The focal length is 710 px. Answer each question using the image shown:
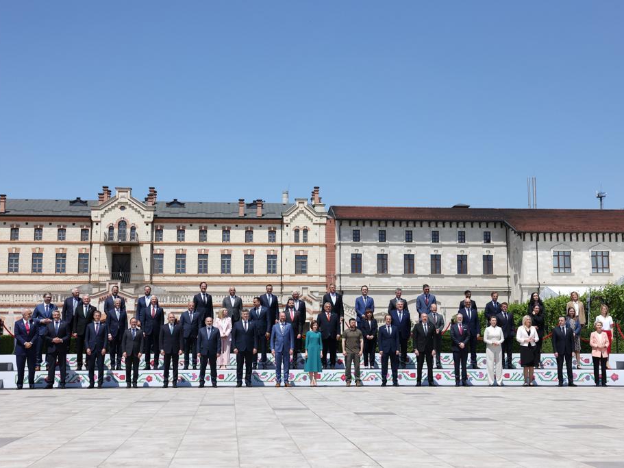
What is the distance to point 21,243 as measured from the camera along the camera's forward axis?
195 ft

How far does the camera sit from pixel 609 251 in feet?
188

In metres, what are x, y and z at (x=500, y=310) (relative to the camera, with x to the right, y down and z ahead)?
(5.27, 2.13, 19.87)

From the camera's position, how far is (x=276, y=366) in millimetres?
18275

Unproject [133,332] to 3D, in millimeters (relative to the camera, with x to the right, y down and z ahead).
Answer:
(-4422, 2450, 17729)

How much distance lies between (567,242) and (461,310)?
41756mm

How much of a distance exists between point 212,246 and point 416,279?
57.1 ft

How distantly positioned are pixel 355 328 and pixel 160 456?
1114 cm

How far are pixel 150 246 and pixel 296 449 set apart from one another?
53335mm

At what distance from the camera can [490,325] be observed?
1860 cm

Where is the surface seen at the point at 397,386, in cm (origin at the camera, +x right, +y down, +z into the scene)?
(224, 399, 1865)

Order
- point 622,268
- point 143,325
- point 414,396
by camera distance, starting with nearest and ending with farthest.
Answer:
1. point 414,396
2. point 143,325
3. point 622,268

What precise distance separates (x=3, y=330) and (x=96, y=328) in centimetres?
3087

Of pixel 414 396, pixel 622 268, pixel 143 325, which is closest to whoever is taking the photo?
pixel 414 396

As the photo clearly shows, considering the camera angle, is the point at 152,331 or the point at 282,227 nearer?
the point at 152,331

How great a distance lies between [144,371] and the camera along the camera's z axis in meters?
19.1

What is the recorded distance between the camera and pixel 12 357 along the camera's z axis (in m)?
23.2

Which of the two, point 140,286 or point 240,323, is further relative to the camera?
point 140,286

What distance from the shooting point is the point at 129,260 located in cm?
5980

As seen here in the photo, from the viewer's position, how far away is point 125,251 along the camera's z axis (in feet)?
196

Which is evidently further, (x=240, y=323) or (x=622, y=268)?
(x=622, y=268)

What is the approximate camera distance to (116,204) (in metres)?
60.1

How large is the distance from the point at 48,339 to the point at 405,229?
1756 inches
